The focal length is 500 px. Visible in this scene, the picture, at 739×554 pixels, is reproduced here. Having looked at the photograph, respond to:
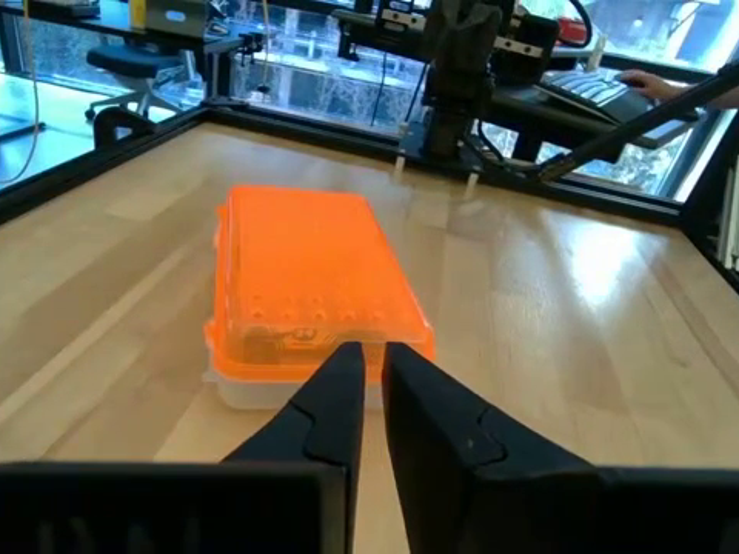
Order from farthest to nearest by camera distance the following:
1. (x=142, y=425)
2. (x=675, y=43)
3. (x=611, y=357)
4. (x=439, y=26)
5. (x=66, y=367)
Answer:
(x=675, y=43) → (x=439, y=26) → (x=611, y=357) → (x=66, y=367) → (x=142, y=425)

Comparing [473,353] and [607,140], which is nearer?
[473,353]

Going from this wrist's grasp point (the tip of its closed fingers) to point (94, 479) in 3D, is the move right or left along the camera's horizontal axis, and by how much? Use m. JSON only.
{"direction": "left", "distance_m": 0.020}

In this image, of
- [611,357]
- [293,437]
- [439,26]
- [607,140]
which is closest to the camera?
[293,437]

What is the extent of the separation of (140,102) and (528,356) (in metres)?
3.378

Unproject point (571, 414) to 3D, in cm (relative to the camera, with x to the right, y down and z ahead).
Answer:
(13.6, 9.4, 34.8)

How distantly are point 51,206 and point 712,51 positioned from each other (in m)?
3.407

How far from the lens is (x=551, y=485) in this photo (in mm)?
43

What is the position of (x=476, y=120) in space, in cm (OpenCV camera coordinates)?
(14.8, -21.9, 71.5)

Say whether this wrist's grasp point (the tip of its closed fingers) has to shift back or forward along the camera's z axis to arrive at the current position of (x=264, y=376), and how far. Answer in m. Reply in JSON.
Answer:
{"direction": "forward", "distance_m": 0.167}

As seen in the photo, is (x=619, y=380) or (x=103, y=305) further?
(x=619, y=380)

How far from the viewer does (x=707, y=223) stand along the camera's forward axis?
695 millimetres

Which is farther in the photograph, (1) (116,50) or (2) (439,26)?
(1) (116,50)

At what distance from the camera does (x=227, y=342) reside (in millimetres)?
272

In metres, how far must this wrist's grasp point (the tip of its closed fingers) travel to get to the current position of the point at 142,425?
0.211

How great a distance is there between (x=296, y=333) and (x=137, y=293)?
158 mm

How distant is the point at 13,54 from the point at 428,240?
157.69 inches

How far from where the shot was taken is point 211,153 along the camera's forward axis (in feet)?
2.106

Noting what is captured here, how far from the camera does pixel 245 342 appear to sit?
0.270m

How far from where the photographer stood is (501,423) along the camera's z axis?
0.233 ft

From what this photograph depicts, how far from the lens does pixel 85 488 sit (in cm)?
3.4

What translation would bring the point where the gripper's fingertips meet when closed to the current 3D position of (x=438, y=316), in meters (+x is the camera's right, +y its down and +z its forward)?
(0.054, 0.012, 0.309)

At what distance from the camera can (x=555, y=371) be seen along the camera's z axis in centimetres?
38.5

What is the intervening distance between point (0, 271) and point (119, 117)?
0.335m

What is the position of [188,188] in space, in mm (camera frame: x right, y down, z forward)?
(-200, -98, 536)

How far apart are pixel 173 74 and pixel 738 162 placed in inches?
123.23

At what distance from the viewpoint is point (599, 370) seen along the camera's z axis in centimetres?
39.9
